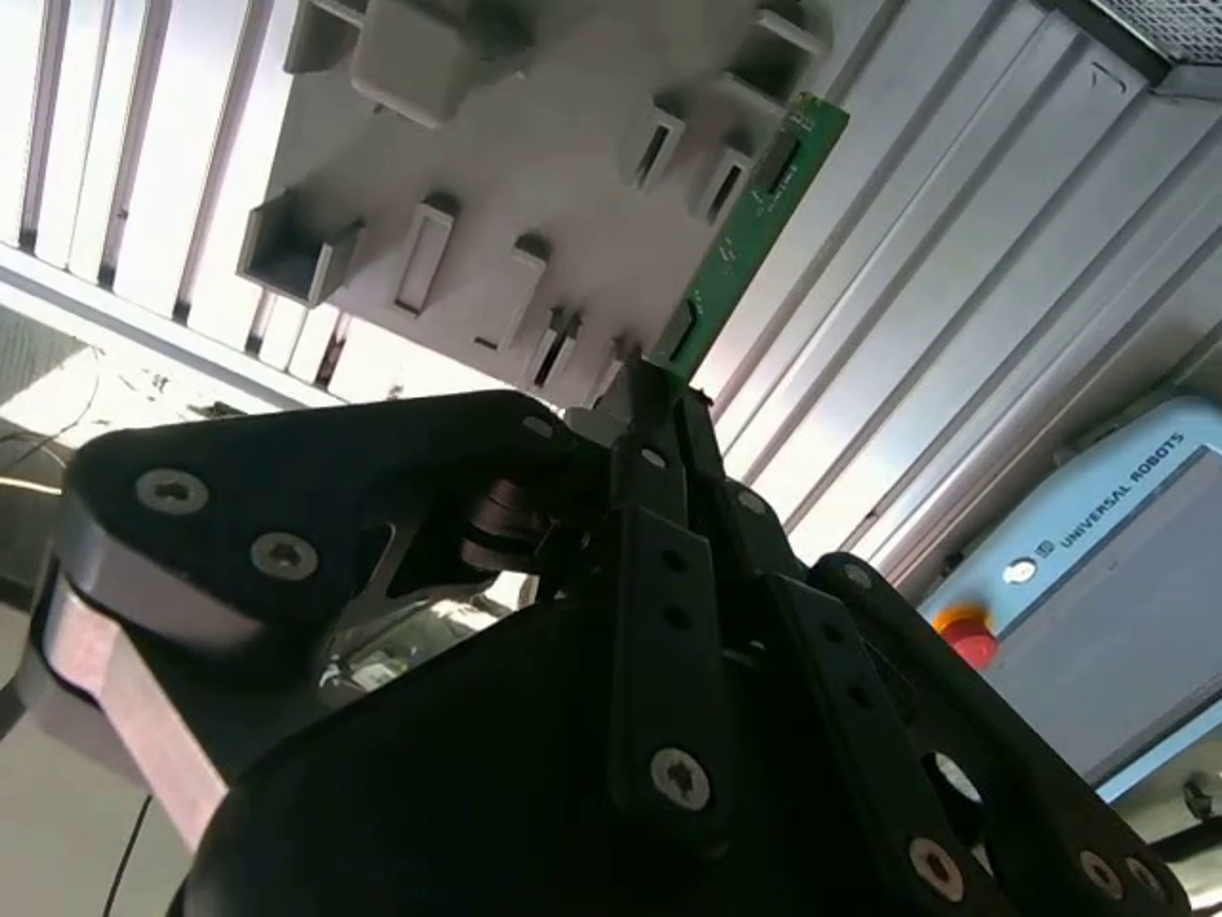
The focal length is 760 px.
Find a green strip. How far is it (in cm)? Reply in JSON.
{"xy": [812, 128], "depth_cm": 15.8}
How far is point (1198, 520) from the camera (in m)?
0.41
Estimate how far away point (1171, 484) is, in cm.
39.4
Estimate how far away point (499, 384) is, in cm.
41.2
